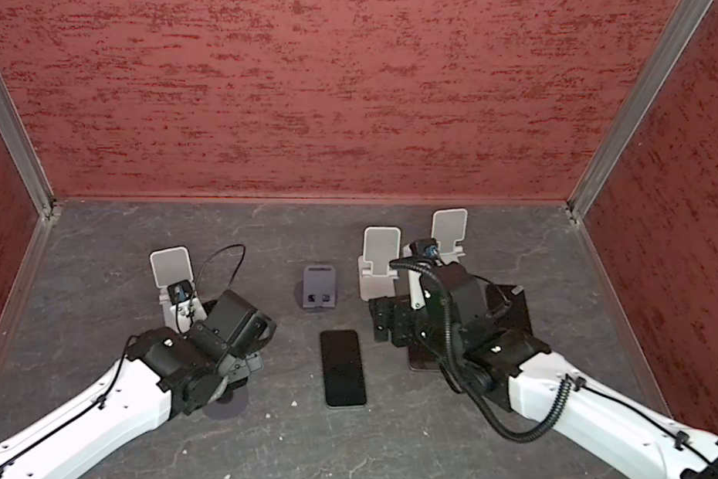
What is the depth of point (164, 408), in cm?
53.6
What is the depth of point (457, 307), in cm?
63.5
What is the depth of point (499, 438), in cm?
56.2
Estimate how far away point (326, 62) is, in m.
0.990
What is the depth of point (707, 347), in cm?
89.8
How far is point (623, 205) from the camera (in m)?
1.125
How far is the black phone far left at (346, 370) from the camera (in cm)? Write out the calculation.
True size ~ 12.6 cm
Endpoints: (346, 335), (346, 405)
Apparent size = 405 - 335 = 70 px
Focal length ~ 560 px
Depth = focal length * true size / apparent size = 560 * 12.6 / 70 = 100.8 cm
